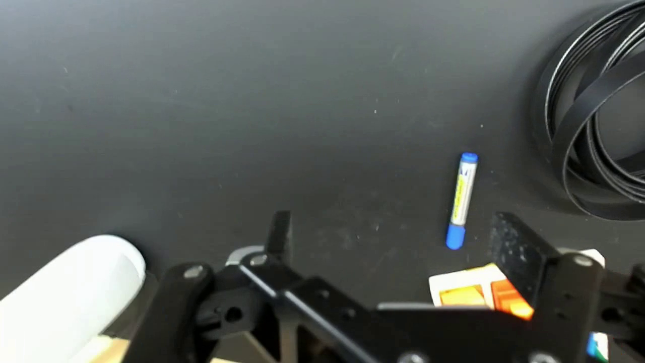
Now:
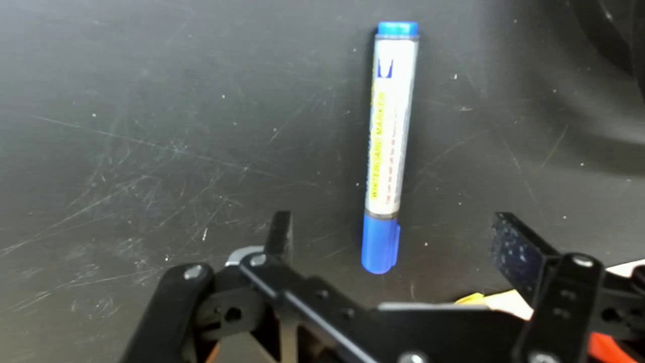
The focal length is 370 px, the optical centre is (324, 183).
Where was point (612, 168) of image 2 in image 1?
[562, 209]
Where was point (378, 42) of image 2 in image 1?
[461, 162]
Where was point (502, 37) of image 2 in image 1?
[511, 158]
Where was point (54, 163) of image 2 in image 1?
[322, 196]
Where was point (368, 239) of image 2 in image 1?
[450, 234]
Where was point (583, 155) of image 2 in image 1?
[548, 201]
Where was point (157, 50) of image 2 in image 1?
[374, 158]
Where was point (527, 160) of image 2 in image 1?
[523, 204]
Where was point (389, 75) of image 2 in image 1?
[465, 174]
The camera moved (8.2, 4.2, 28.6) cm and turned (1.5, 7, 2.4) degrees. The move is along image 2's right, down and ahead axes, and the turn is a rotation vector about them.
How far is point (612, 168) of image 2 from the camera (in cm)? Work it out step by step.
In image 1: (562, 209)
Lens distortion: small
Corrected for the turn = (562, 209) rotated by (-1.5, -7, -2.4) degrees = (504, 208)
Parallax in x = 504 − 612 = -108 px
Pixels from centre = 504 − 324 = 180 px
Depth = (focal length × move right − pixels from centre × move ahead) ÷ parallax = (370 × 8.2 − 180 × 28.6) ÷ (-108) = (3034 − 5148) ÷ (-108) = -2114 ÷ (-108) = 19.6 cm
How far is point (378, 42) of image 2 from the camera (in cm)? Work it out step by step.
In image 1: (461, 162)
Lens distortion: small
Corrected for the turn = (461, 162) rotated by (-1.5, -7, -2.4) degrees = (411, 168)
Parallax in y = 168 − 42 = 126 px
Pixels from centre = 168 − 183 = -15 px
Depth = (focal length × move down − pixels from centre × move ahead) ÷ parallax = (370 × 4.2 − (-15) × 28.6) ÷ 126 = (1554 − (-429)) ÷ 126 = 1983 ÷ 126 = 15.7 cm
